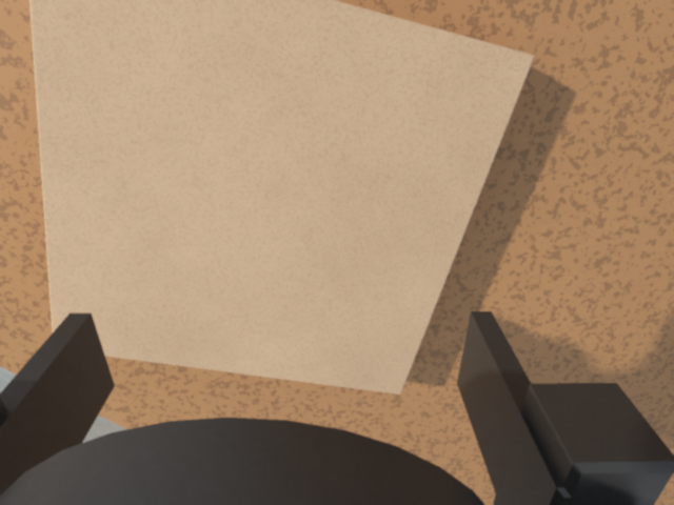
> Compared with the jaws, is the box at (261, 178) on the left or the right?
left
> Does pixel (354, 298) appear on the right-hand side relative to the gripper?
Yes
> If the end effector travels 2in straight along where it's pointed, does it stop short of pixel (405, 444)?
Yes
> Side offset from my fingertips to pixel (213, 380) (inches)? Number only. Count right as positive.
-2.2
> Which direction and how far sideways to align the fingertips with pixel (405, 444) (inches)? Number only. Positive means right.
+2.3
> Please tell me how far I should go up or down in the tool frame to center on the box at (261, 178). I need it in inches. Number only. Positive means down.
-0.6
> find the forward offset of pixel (213, 380) from the fingertips along the gripper's pointing direction
I need it in inches. Number only.
3.9
> What's the approach-axis offset to the box at (261, 178) from the fingertips (inches)? Number only.
3.2
